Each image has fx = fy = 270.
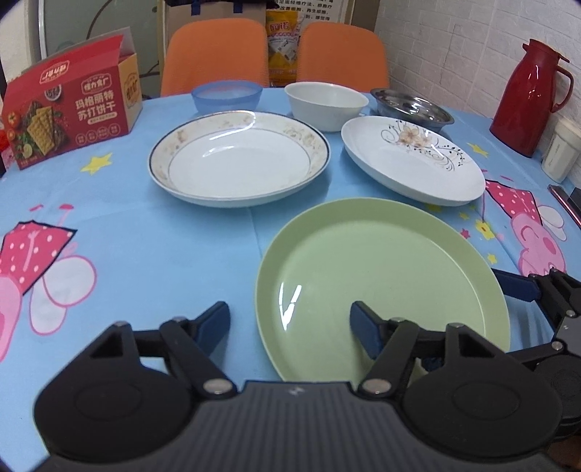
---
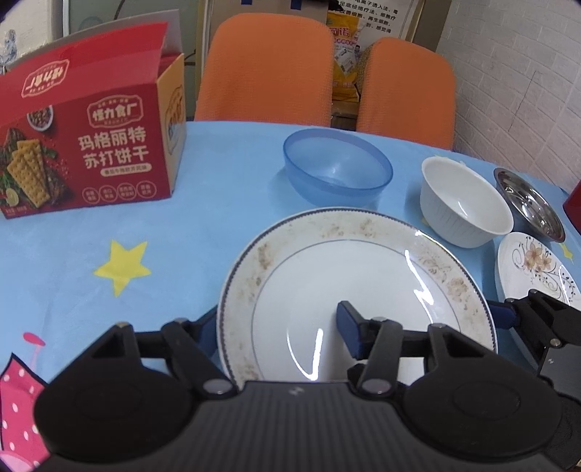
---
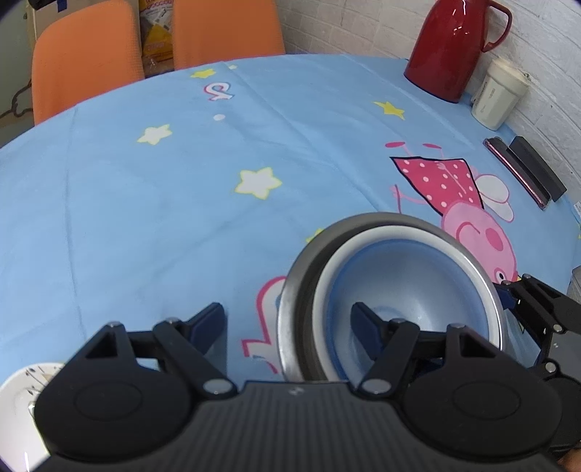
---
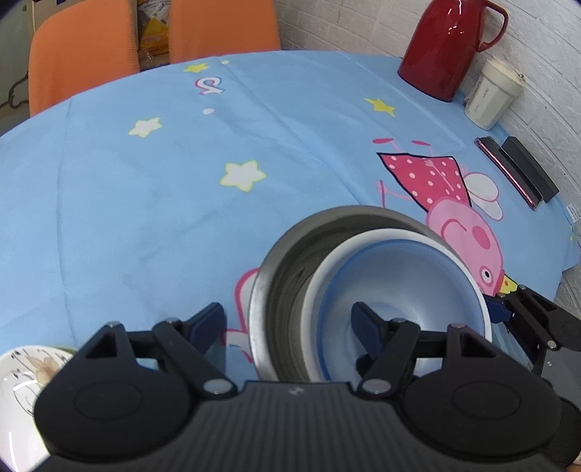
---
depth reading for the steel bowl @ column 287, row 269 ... 0.128 meters.
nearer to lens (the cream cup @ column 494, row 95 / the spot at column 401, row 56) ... The cream cup @ column 494, row 95.
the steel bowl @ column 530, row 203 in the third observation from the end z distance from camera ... 0.299 meters.
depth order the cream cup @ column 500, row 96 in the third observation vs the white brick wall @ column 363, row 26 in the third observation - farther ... The white brick wall.
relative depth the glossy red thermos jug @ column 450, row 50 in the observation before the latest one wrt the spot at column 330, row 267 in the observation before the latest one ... 0.230 meters.
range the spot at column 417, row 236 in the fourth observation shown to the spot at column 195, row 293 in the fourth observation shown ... 0.140 meters.
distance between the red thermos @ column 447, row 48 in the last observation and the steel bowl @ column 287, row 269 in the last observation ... 0.529 meters.
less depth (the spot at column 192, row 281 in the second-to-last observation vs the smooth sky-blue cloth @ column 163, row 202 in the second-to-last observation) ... The spot at column 192, row 281 in the second-to-last observation.
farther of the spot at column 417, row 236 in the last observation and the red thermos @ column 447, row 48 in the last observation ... The red thermos @ column 447, row 48 in the last observation.
